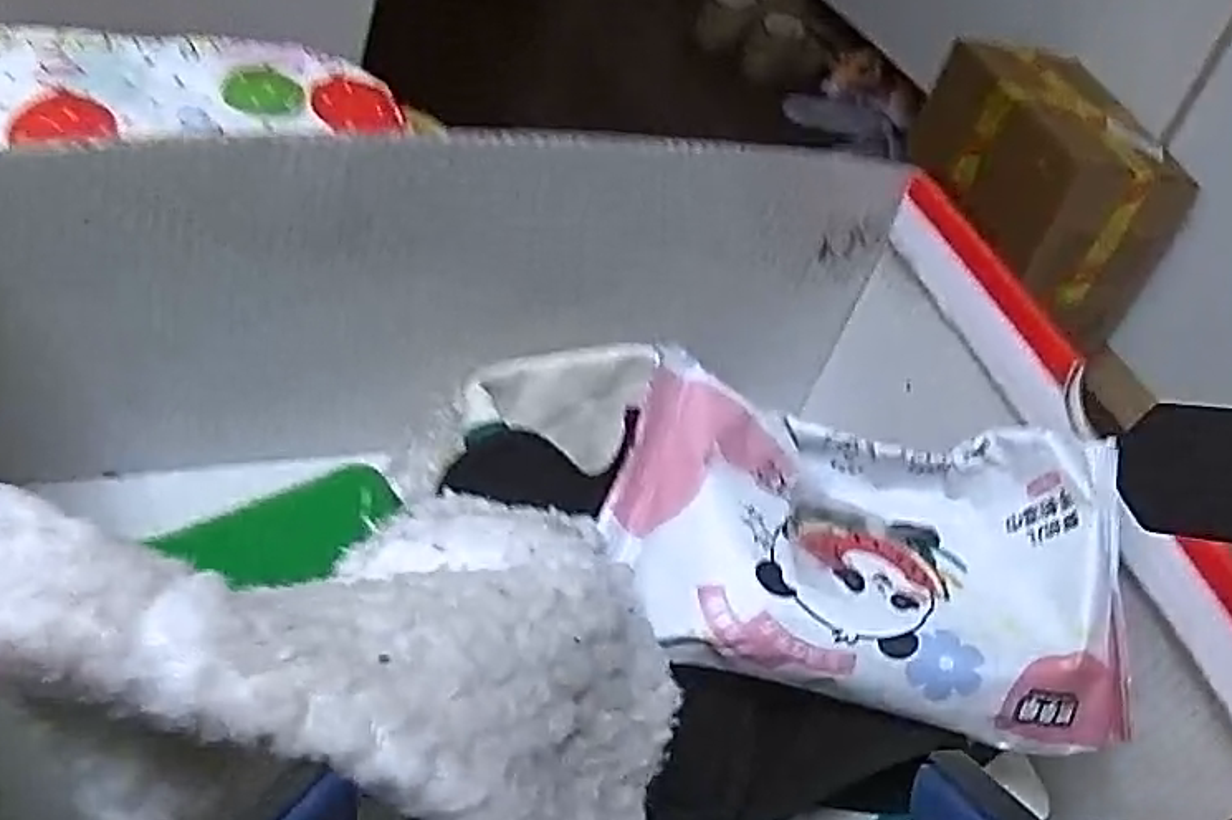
Could you estimate the x, y, z coordinates of the panda-print pack relative to the camera? I'd like them in millimetres, and the axes are x right, y down, z forward.
(69, 24, 268)
